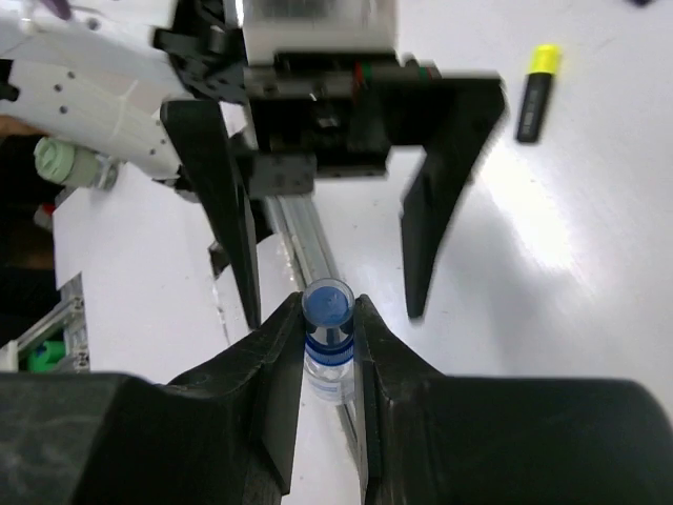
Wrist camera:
Operator: Between the spot at (442, 200) and the spot at (322, 240), what's the distance? (Unit: cm)
Robot: 37.5
Operator: Relative to the camera, is the spot at (154, 465) nearer than the cap at pixel (328, 307)?
Robot: Yes.
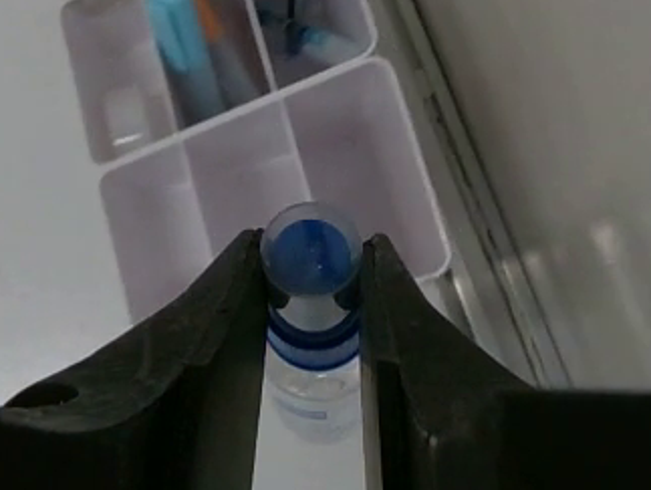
Operator: Between the metal rail at pixel (468, 178) and the spot at (412, 178), what's the distance? (Unit: cm)
Robot: 17.8
Operator: Relative to the camera, is the spot at (119, 49) nearer than the spot at (412, 178)?
Robot: No.
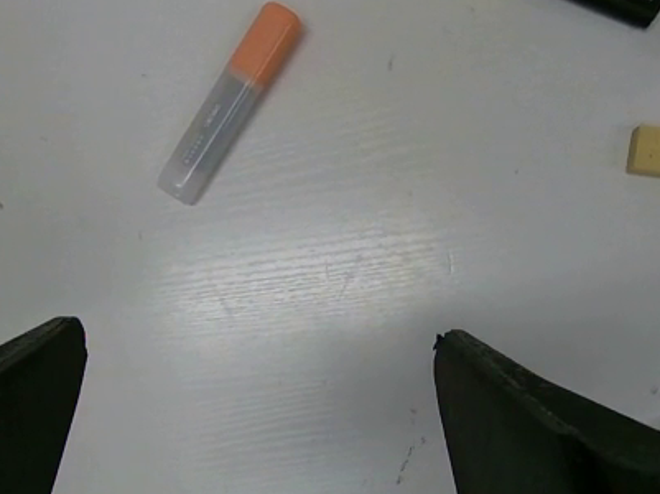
Operator: Between the spot at (537, 307) and the spot at (583, 358), what's the distance? (Unit: cm)
Robot: 3.3
